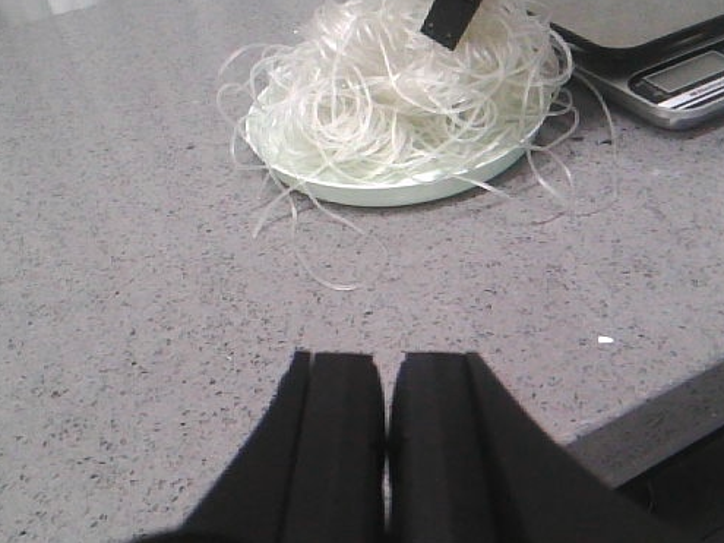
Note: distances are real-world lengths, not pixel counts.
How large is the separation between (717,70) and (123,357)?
356 mm

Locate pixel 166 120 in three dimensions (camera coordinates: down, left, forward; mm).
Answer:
(-104, 135, 499)

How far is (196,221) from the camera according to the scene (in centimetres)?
40.0

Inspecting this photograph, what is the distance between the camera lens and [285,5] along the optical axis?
0.647 metres

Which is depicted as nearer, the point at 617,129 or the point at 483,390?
the point at 483,390

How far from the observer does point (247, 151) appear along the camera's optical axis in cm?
45.1

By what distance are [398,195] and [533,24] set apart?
12.1 cm

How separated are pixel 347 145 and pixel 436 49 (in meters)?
0.068

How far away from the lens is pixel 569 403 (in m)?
0.273

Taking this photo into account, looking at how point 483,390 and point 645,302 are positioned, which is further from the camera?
point 645,302

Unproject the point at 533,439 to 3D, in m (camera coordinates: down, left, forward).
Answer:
(0.020, -0.020, 0.086)

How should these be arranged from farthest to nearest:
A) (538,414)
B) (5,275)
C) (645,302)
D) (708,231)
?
(5,275)
(708,231)
(645,302)
(538,414)

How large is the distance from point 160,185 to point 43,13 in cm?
39.4

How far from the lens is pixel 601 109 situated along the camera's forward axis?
0.429 m

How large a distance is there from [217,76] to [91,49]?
0.498 feet

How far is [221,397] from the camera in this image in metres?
0.301

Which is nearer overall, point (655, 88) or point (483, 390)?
point (483, 390)

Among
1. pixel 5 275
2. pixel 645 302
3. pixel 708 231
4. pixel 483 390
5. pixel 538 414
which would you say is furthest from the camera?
pixel 5 275

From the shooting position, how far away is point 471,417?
9.6 cm

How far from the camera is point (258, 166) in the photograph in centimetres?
43.6

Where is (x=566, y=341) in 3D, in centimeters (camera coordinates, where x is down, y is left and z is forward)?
(2.9, -8.5, 29.6)

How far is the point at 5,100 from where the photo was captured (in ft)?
1.847

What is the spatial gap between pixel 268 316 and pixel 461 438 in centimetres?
24.8
